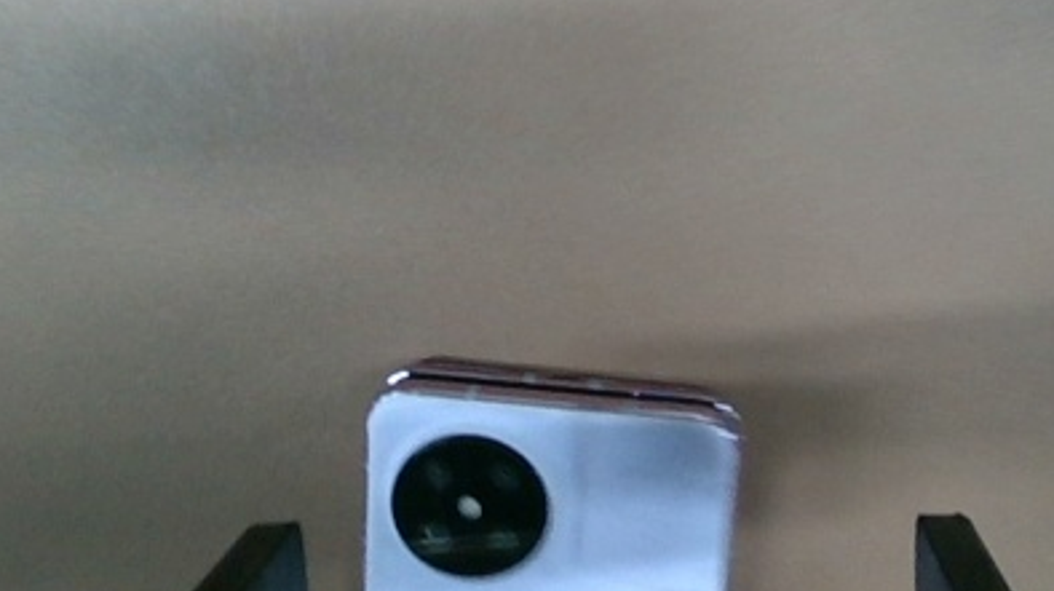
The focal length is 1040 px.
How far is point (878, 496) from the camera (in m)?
0.22
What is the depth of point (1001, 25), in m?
0.20
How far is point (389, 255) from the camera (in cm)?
21.3
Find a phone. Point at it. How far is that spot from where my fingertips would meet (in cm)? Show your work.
Where the fingertips would meet: pixel (612, 536), depth ≈ 16.4 cm
Phone: pixel (547, 504), depth ≈ 20.5 cm
Ahead = object depth - fingertip depth = 20.5 - 16.4 = 4.1 cm
Right of the fingertips ≈ -1.6 cm
Down from the fingertips ≈ 0.9 cm
Straight-line distance = √(ahead² + right² + down²) = √(4.1² + (-1.6)² + 0.9²) = 4.5 cm
